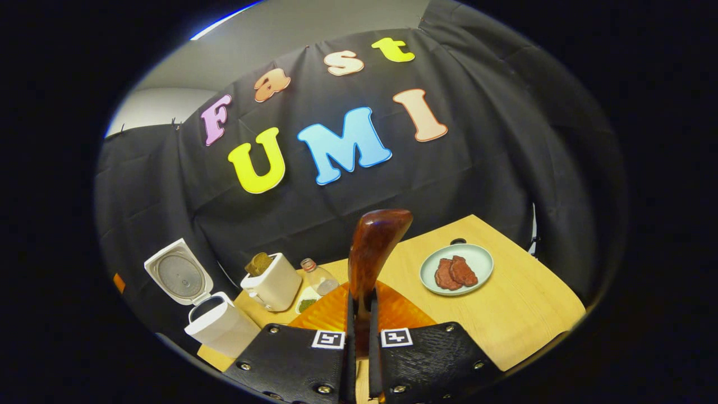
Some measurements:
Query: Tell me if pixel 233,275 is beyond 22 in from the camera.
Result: yes
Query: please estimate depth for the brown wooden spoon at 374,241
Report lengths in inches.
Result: approx. 3.5 in
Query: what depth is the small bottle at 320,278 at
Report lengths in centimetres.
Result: approx. 37.0 cm
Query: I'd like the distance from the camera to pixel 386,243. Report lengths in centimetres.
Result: approx. 8.9 cm
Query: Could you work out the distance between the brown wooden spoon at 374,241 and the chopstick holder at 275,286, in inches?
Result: approx. 22.7 in
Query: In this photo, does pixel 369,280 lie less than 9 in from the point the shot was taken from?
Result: yes
